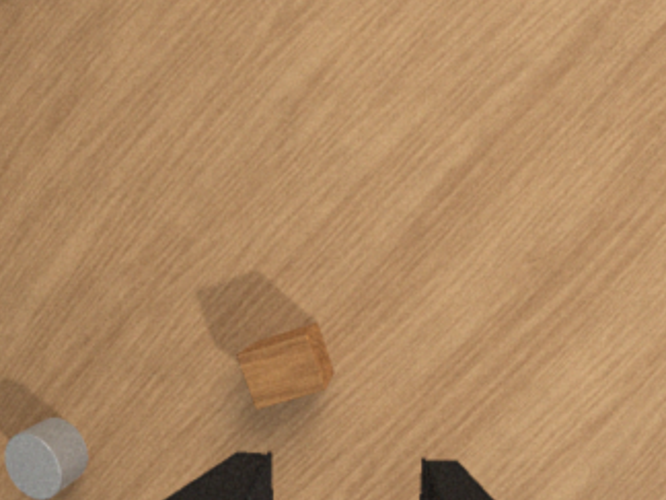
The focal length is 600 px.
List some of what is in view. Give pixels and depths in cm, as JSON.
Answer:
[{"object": "block", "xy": [286, 367], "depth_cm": 34.5}, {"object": "cylinder", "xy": [46, 457], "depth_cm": 37.2}]

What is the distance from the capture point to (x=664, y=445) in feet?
1.195

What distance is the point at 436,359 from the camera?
383mm

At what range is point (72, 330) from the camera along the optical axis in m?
0.413

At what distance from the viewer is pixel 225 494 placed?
89 millimetres

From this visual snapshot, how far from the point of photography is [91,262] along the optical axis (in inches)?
16.14

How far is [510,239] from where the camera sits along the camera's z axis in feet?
1.233

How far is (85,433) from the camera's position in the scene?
41.4 cm

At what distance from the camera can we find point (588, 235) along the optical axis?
1.212ft
